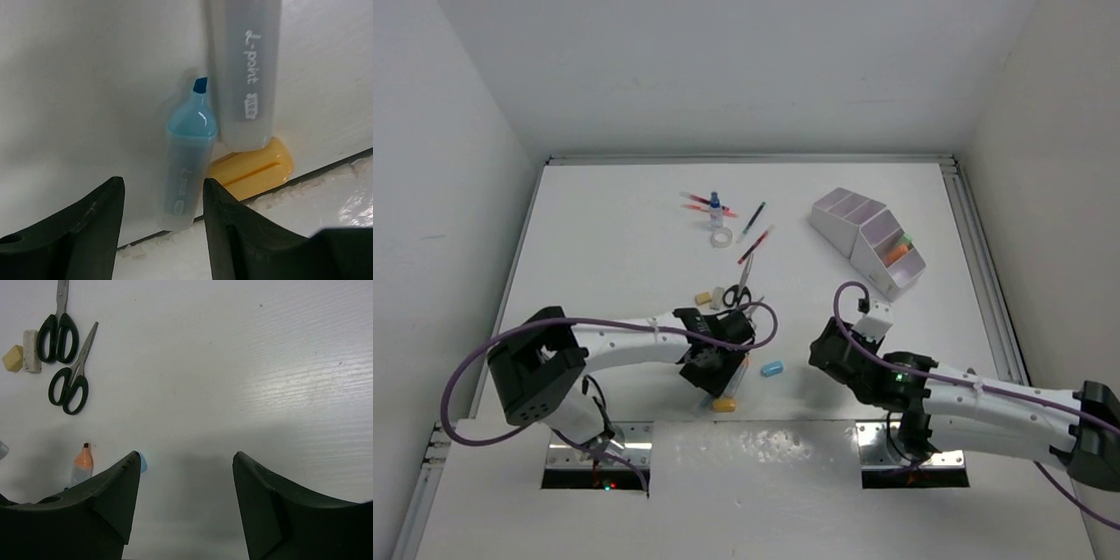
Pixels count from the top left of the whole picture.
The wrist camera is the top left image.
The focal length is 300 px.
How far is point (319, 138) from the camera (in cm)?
15.3
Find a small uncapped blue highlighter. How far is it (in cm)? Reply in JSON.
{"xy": [185, 167], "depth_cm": 14.3}
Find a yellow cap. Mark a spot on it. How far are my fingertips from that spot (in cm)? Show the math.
Where the fingertips would meet: at (162, 182), depth ≈ 14.9 cm
Yellow cap: at (252, 169), depth ≈ 15.1 cm
Ahead = object depth - fingertip depth = 15.1 - 14.9 = 0.2 cm
Right of the fingertips ≈ 4.5 cm
Down from the fingertips ≈ -0.6 cm
Distance = sqrt(ahead^2 + right^2 + down^2) = sqrt(0.2^2 + 4.5^2 + (-0.6)^2) = 4.5 cm
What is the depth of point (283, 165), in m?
0.15
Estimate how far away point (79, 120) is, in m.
0.14
